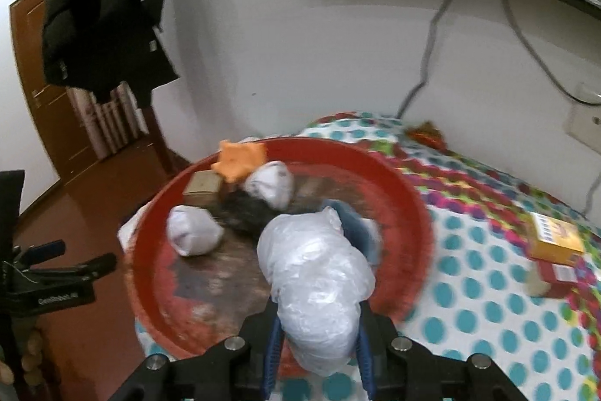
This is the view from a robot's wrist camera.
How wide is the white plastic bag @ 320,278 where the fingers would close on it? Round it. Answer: ~4 cm.
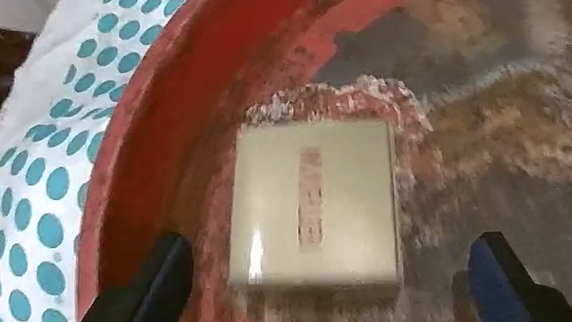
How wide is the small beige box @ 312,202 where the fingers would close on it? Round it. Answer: ~4 cm.
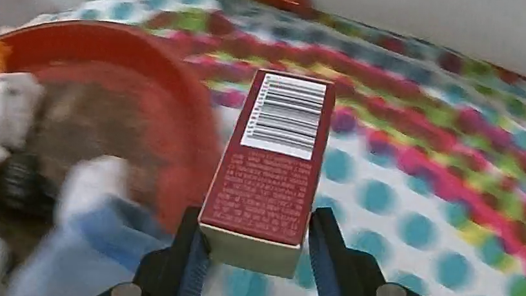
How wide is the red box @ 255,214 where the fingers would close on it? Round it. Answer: ~3 cm.
